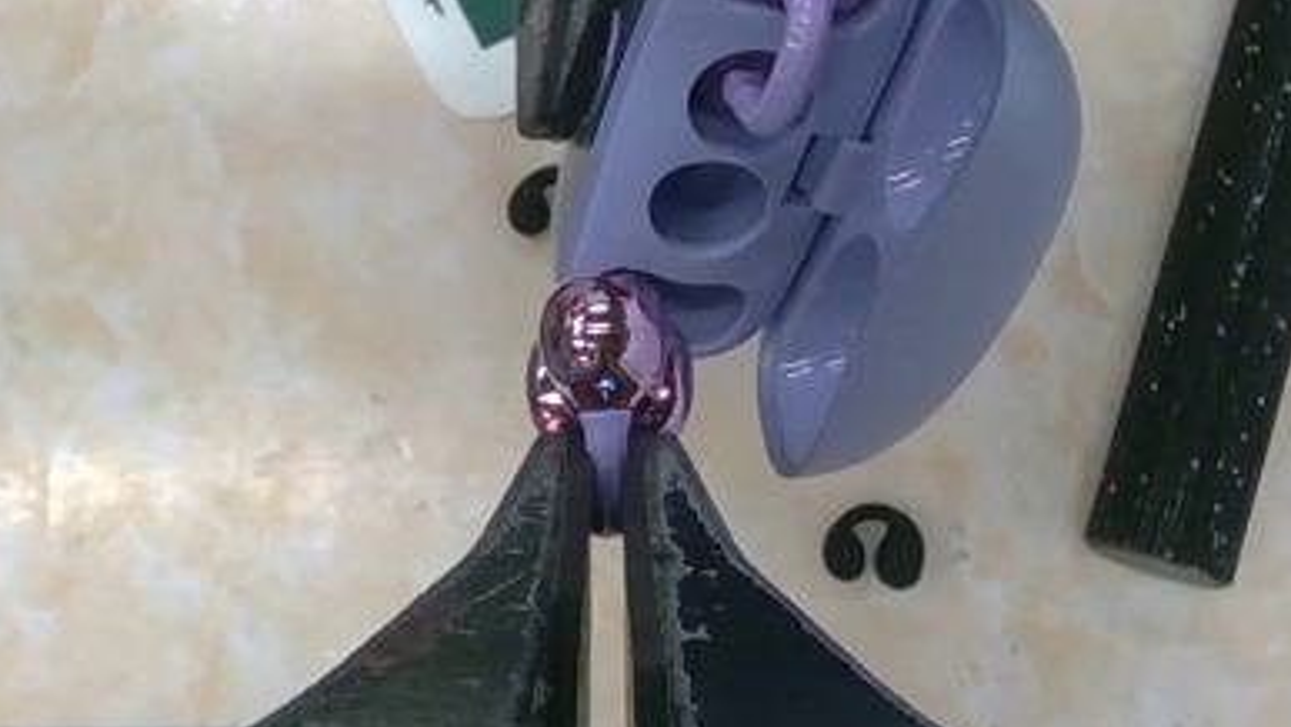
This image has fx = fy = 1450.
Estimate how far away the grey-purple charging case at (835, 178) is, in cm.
14.9
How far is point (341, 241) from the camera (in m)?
0.39
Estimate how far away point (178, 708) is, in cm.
36.2
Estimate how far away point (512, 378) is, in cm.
38.8
